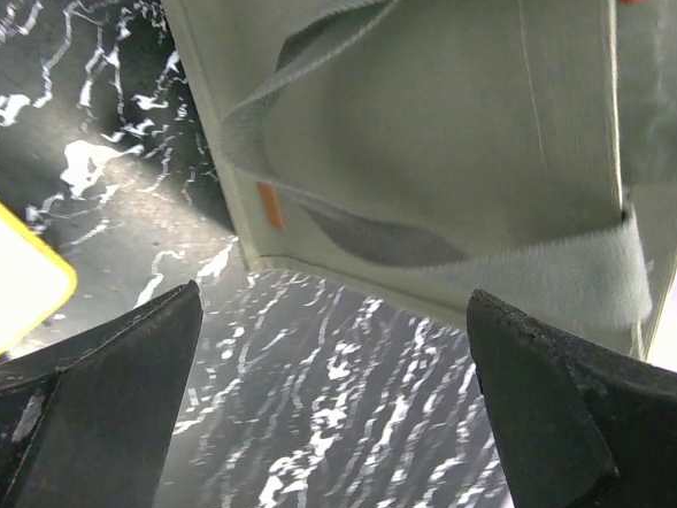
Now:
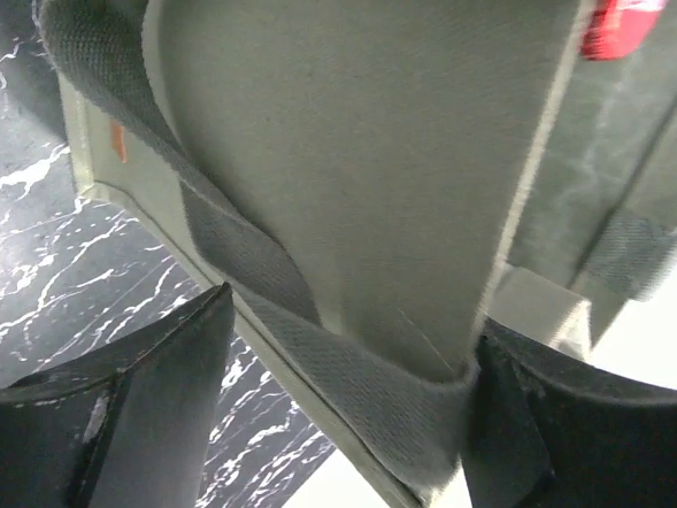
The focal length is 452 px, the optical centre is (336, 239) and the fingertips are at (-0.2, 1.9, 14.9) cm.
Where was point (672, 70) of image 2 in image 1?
out of view
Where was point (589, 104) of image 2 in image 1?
[641, 47]
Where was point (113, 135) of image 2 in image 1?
[268, 213]
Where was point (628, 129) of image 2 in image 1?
out of view
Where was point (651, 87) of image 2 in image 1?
out of view
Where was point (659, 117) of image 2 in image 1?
out of view
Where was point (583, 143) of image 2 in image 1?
[650, 79]
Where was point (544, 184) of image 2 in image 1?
[629, 128]
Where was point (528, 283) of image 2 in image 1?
[649, 194]
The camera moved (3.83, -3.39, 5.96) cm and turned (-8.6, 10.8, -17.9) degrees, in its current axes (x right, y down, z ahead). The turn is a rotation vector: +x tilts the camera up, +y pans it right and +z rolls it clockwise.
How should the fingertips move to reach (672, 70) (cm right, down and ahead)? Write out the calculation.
Match in image 1: out of view, so can't triangulate
Depth ≈ 19.7 cm
Right of the camera ≈ 14.9 cm
Down from the camera ≈ -7.5 cm
Offset = (right, down, depth) - fingertips = (14.9, -7.5, 19.7) - (-0.2, 1.9, 14.9) = (15.1, -9.4, 4.8) cm
Is that point where the fingertips would close? no
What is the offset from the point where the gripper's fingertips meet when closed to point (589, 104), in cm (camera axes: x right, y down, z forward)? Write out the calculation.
Match in image 1: (641, 47)
Lens distortion: small
Without the rotation = (641, 47) rotated by (8.6, -10.8, 17.9) degrees = (594, 78)
Parallax in y = 78 - 104 = -26 px
Pixels from centre = 78 - 239 = -161 px
Depth = (focal length * move down - pixels from centre * move ahead) / parallax = (452 * (-3.39) - (-161) * 5.96) / (-26) = (-1532.28 - (-959.56)) / (-26) = -572.72 / (-26) = 22.0 cm
Right of the camera ≈ 12.5 cm
Down from the camera ≈ -6.7 cm
Offset = (right, down, depth) - fingertips = (12.5, -6.7, 22.0) - (-0.2, 1.9, 14.9) = (12.7, -8.6, 7.1) cm
Is that point where the fingertips would close? no
